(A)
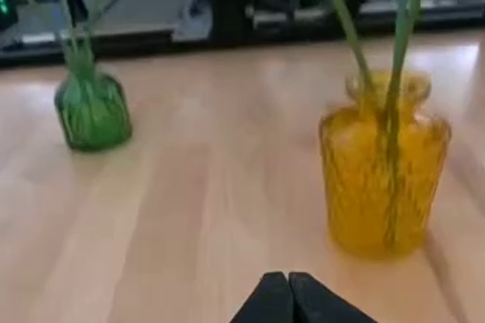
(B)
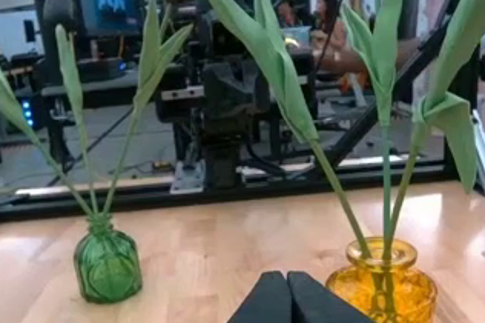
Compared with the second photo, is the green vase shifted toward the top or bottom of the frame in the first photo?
Top

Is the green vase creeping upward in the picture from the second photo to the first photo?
Yes

